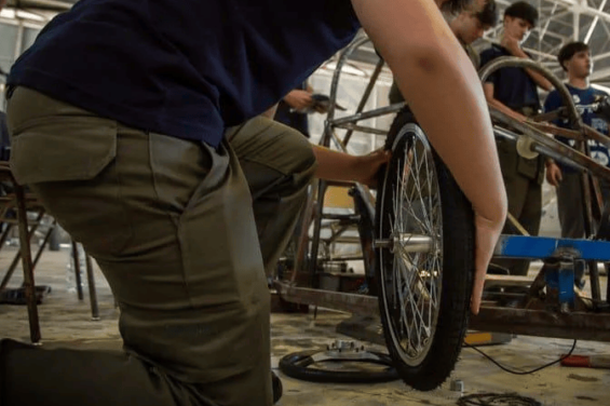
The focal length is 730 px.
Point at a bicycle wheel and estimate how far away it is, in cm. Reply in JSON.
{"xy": [422, 258], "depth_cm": 142.3}
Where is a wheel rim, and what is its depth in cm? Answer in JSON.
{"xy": [411, 247], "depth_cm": 139.5}
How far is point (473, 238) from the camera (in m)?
1.128
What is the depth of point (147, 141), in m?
0.909
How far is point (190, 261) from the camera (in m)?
0.897
